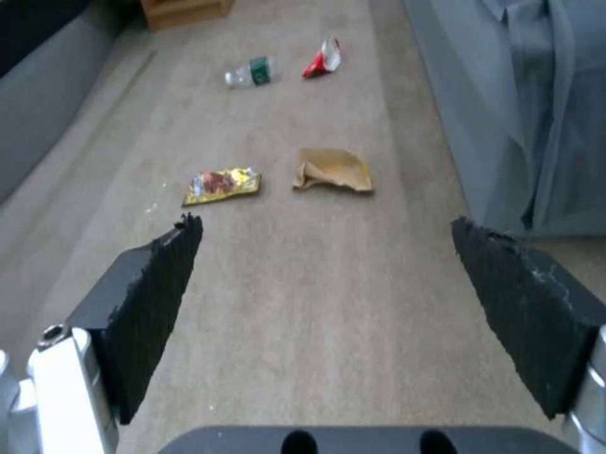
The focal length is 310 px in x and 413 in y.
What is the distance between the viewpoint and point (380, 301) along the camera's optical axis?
530 mm

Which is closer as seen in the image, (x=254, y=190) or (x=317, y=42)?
(x=254, y=190)

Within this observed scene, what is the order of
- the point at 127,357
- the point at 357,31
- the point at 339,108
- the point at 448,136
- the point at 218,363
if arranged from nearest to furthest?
the point at 127,357
the point at 218,363
the point at 448,136
the point at 339,108
the point at 357,31

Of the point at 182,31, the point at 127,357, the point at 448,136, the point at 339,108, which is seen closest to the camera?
the point at 127,357

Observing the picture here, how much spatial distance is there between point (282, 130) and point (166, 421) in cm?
59.9

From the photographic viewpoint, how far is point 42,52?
103.4 centimetres

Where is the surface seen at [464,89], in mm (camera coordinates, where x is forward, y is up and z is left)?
(548, 187, -287)

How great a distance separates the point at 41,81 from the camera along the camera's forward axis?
101.3cm

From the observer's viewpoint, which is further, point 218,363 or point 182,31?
point 182,31

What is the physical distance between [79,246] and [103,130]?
448mm

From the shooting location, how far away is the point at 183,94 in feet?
3.581

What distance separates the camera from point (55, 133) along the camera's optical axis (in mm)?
1046

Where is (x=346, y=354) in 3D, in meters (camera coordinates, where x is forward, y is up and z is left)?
(0.490, -0.152, -0.068)

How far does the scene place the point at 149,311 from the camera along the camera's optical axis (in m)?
0.088

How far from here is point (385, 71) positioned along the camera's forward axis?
0.943 metres

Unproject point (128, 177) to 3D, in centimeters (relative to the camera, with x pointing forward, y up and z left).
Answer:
(86.6, 10.7, 49.7)

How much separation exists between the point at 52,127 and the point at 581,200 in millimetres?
1394

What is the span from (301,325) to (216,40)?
1.146 metres

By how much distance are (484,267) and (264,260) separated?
536mm

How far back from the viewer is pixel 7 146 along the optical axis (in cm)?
89.4

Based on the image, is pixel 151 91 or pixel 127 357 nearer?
pixel 127 357

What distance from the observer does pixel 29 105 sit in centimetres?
96.4

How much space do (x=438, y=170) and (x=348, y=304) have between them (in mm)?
323
